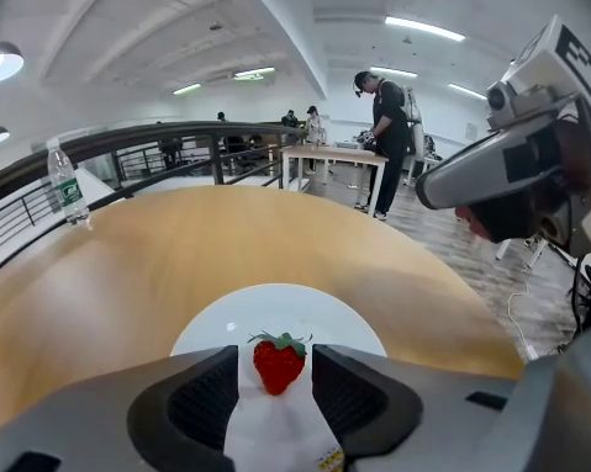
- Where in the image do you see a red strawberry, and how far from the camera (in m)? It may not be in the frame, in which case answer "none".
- (x=280, y=362), 0.087 meters
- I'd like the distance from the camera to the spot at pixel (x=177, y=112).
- about 4.794 meters
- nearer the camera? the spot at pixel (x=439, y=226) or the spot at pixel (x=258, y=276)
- the spot at pixel (x=258, y=276)
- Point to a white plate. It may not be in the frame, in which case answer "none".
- (x=285, y=307)
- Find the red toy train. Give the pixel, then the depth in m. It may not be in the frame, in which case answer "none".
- none
